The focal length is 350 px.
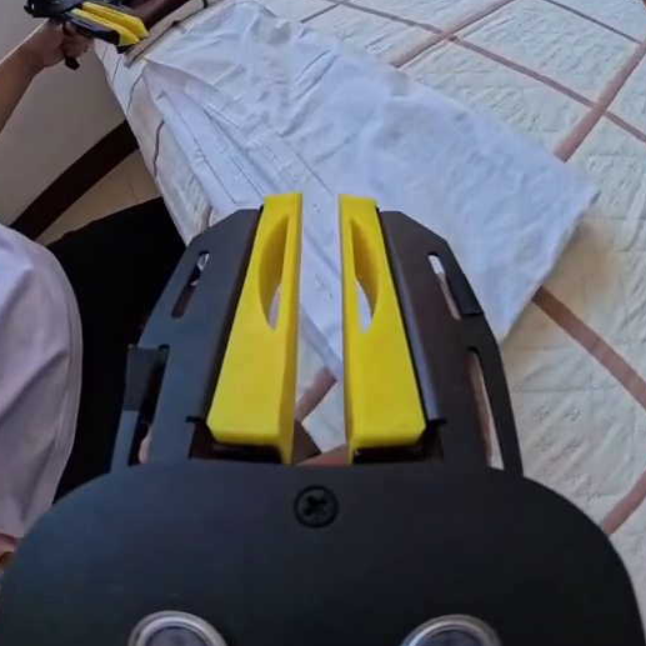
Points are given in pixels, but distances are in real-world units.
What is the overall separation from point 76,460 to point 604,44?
78.0 cm

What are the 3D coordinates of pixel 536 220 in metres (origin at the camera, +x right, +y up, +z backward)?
(0.130, 0.056, -0.184)

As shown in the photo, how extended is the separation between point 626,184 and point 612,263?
7.9 cm

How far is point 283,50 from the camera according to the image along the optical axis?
1.058ft

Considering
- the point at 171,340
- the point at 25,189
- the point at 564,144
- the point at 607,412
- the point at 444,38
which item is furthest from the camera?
the point at 25,189

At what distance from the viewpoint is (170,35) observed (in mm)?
447

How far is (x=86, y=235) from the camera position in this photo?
49.2 centimetres

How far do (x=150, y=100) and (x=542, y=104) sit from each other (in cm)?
50.2

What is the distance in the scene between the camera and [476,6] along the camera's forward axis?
30.2 centimetres

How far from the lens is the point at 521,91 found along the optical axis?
0.248 m

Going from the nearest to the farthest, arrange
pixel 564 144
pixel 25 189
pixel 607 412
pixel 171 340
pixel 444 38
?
pixel 171 340 < pixel 607 412 < pixel 564 144 < pixel 444 38 < pixel 25 189

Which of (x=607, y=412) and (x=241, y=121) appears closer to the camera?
(x=607, y=412)

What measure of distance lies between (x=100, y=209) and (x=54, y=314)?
121.3 centimetres

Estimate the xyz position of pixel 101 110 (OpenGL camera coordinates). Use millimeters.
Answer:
(-938, 833, -1103)

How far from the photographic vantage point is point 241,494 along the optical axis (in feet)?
0.175

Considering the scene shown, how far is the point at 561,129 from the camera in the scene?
0.747 ft

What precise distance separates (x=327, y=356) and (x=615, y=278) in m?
0.201

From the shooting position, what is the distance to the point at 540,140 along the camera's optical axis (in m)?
0.229

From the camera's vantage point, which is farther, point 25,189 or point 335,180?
point 25,189

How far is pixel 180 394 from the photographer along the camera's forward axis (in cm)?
6.9

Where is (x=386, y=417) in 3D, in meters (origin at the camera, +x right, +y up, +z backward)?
(0.012, -0.019, -0.068)

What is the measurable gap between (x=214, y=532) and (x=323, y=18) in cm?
53.3

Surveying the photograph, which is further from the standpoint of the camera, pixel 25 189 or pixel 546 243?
pixel 25 189
